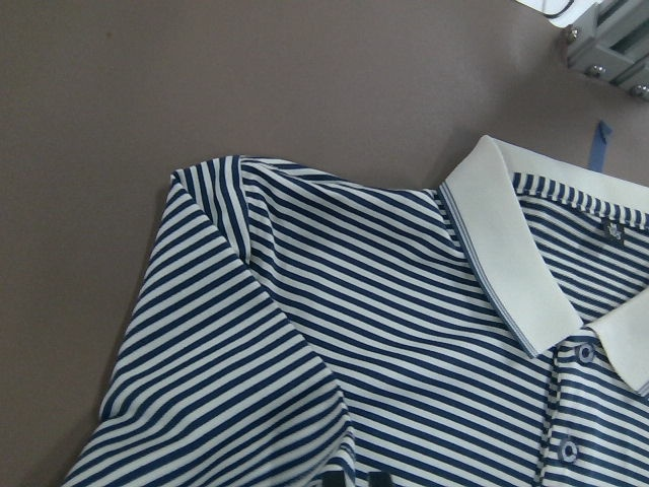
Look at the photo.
Relative to the camera, pixel (605, 231) sits at a depth of 26.8 cm.
Relative to the camera, pixel (111, 100) sits at a depth of 22.6 cm.
Relative to the camera, pixel (524, 238) sits at a depth of 25.0 cm.
